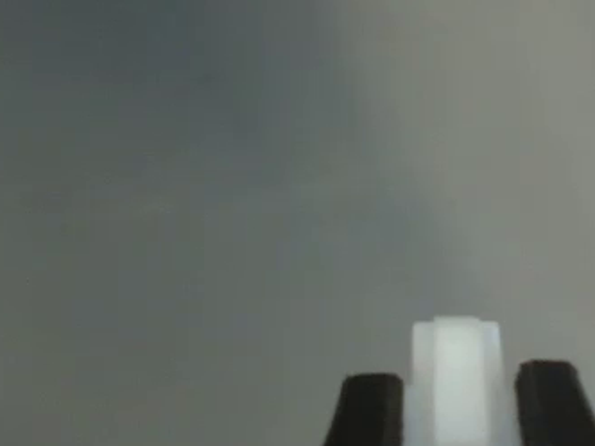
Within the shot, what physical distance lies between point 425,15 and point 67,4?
0.05 m

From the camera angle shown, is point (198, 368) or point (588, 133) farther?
point (198, 368)

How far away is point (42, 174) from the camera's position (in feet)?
0.56

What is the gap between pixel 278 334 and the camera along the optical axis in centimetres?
18.2

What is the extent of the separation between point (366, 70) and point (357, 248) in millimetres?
30

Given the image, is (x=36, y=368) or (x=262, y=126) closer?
(x=262, y=126)

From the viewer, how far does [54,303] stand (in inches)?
7.16

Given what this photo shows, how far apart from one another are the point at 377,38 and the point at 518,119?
0.081 ft

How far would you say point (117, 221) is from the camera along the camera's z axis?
174 mm

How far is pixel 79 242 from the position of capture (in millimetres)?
176

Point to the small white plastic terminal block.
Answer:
[454,416]

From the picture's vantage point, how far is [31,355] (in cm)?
18.7

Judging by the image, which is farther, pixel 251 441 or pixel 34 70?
pixel 251 441

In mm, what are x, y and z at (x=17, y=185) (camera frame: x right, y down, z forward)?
(-42, -6, 172)

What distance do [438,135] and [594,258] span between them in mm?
34

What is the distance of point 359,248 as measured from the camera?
17.3 centimetres

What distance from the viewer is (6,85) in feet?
0.54

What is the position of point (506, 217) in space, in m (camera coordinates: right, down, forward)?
(0.033, -0.001, 0.168)
